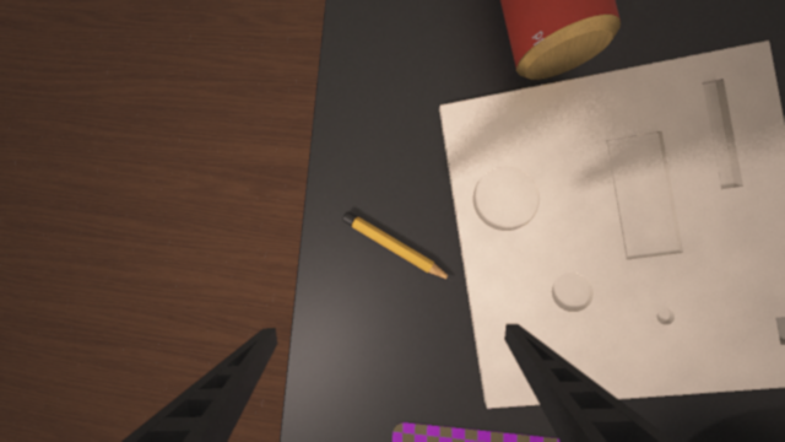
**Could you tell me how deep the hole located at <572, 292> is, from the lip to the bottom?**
4mm

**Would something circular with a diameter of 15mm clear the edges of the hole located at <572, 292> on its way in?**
yep

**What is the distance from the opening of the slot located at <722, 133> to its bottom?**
5mm

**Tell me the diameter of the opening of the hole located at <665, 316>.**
10mm

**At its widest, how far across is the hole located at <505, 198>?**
44mm

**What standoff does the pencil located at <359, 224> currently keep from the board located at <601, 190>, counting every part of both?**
10mm

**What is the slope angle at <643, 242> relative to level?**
0 deg

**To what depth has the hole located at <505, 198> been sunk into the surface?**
4mm

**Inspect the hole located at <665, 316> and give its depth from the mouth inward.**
4mm

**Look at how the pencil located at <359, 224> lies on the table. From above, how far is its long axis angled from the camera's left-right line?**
30 deg

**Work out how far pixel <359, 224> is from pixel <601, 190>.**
162mm

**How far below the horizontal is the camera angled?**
83 deg

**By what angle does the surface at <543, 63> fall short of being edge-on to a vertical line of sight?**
0 deg

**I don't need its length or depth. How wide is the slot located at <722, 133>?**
12mm

